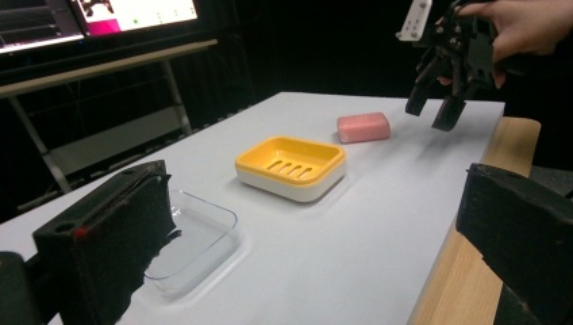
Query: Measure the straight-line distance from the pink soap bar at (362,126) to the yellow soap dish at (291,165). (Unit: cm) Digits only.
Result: 13.1
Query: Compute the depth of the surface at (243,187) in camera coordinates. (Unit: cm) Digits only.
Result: 39.2
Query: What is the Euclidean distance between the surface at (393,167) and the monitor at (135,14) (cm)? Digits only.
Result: 183.7
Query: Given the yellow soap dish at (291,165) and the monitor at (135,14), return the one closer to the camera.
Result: yellow soap dish
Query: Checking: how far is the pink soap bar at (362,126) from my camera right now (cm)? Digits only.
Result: 44.5
